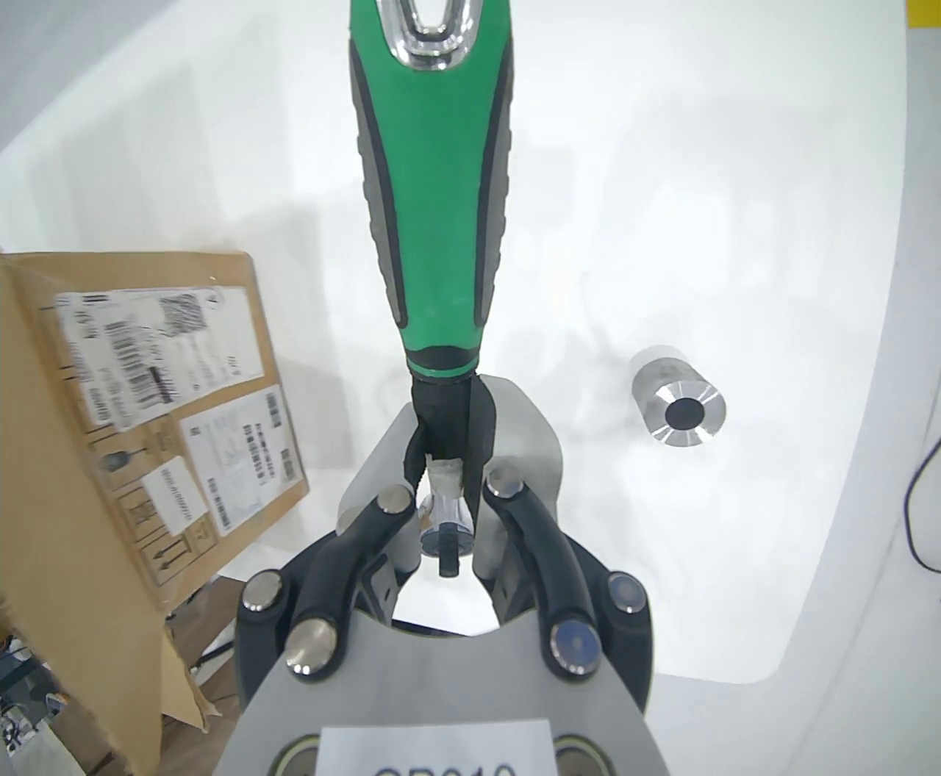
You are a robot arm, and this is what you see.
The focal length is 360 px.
Trimming the picture strip by strip from its bottom, does the steel socket survive longer than the green-handled ratchet? -> No.
With image rows numbered from the top starting at zero, is the row number of the green-handled ratchet larger than that of the steel socket? -> No.
With depth measured from the camera, does `depth(the steel socket) > depth(the green-handled ratchet)` hold? -> Yes.
Viewing this photo the right way up, on which side of the green-handled ratchet does the steel socket appear: right or left? -> Right.
If the robot finishes with the green-handled ratchet and moves on to the steel socket, is its sideways motion in the image to the left or right? -> Right.
Sorting items by how far they are from the camera, closest first, does the green-handled ratchet come after the steel socket? -> No.
